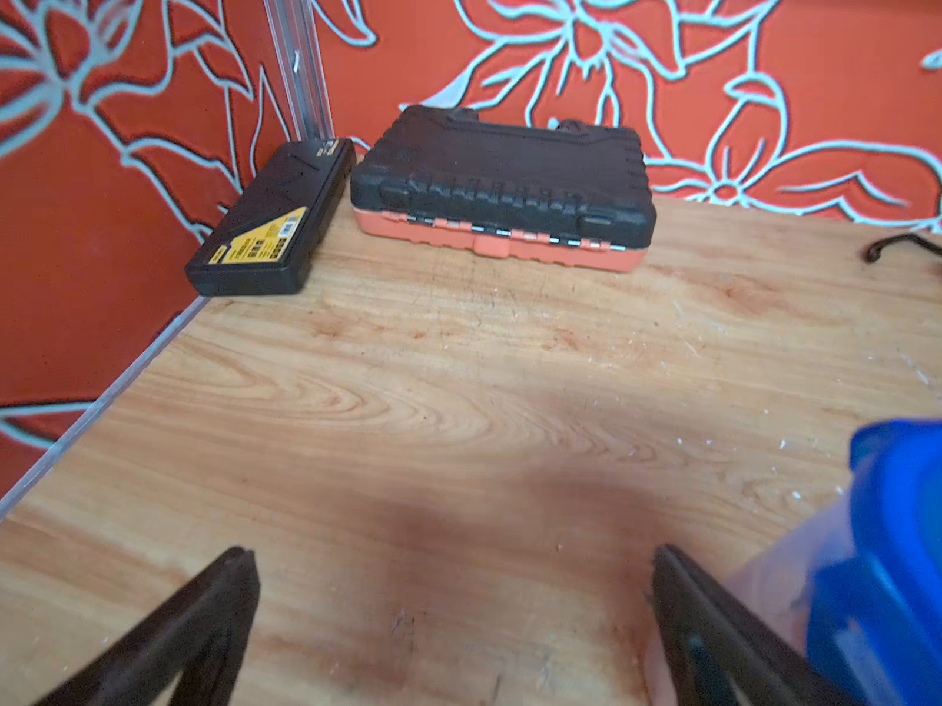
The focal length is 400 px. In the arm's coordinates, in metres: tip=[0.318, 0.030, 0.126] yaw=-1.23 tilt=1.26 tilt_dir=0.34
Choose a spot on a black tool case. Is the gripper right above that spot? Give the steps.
Black tool case: pixel (499, 183)
Where the gripper would land: (450, 659)
Error right in the image ≈ 0.041 m
Error up in the image ≈ 0.301 m
Image right, in the arm's axes = (cos(yaw), sin(yaw)) = (cos(-1.23), sin(-1.23)) = (0.334, -0.942)
Image up, in the arm's axes = (-sin(yaw), cos(yaw)) = (0.942, 0.334)
Move = error right × image right + error up × image up = 0.041 × (0.334, -0.942) + 0.301 × (0.942, 0.334) = (0.297, 0.062) m
New position = tip + move = (0.318, 0.030) + (0.297, 0.062) = (0.615, 0.092) m
Length of the move = √(0.297² + 0.062²) = 0.303 m
Lined up (within 0.02 m)? 0.303 ≥ 0.02, so no
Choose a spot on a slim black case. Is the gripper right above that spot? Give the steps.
Slim black case: pixel (273, 226)
Where the gripper would land: (450, 659)
Error right in the image ≈ -0.158 m
Error up in the image ≈ 0.286 m
Image right, in the arm's axes = (cos(yaw), sin(yaw)) = (cos(-1.23), sin(-1.23)) = (0.334, -0.942)
Image up, in the arm's axes = (-sin(yaw), cos(yaw)) = (0.942, 0.334)
Move = error right × image right + error up × image up = -0.158 × (0.334, -0.942) + 0.286 × (0.942, 0.334) = (0.217, 0.244) m
New position = tip + move = (0.318, 0.030) + (0.217, 0.244) = (0.535, 0.274) m
Length of the move = √(0.217² + 0.244²) = 0.327 m
Lined up (within 0.02 m)? 0.327 ≥ 0.02, so no
